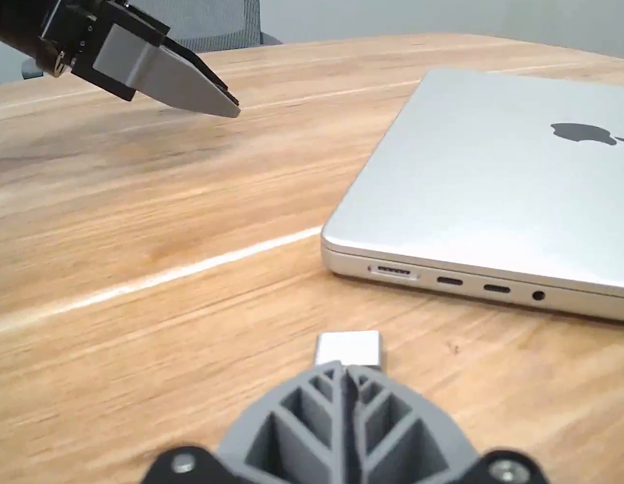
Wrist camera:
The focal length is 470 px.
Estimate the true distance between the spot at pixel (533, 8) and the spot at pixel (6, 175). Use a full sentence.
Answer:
The spot at pixel (533, 8) and the spot at pixel (6, 175) are 3069 mm apart.
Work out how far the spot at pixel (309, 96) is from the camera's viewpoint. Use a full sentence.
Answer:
The spot at pixel (309, 96) sits 394 mm from the camera.
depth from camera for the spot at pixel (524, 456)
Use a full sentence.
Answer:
Looking through the camera, the spot at pixel (524, 456) is about 72 mm away.
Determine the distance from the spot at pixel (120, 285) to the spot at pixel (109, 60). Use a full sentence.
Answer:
In the real scene, the spot at pixel (120, 285) and the spot at pixel (109, 60) are separated by 126 mm, point to point.
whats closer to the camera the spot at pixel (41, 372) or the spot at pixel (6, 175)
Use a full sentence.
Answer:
Of the spot at pixel (41, 372) and the spot at pixel (6, 175), the camera is closer to the spot at pixel (41, 372).
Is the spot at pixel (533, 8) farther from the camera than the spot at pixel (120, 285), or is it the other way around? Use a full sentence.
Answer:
Out of the spot at pixel (533, 8) and the spot at pixel (120, 285), the one further from the camera is the spot at pixel (533, 8).
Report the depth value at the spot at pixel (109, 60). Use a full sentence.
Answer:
The spot at pixel (109, 60) appears at a camera distance of 227 mm.
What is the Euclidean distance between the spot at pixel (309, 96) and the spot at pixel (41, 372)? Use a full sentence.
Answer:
Taking depth into account, the spot at pixel (309, 96) and the spot at pixel (41, 372) are 318 mm apart.
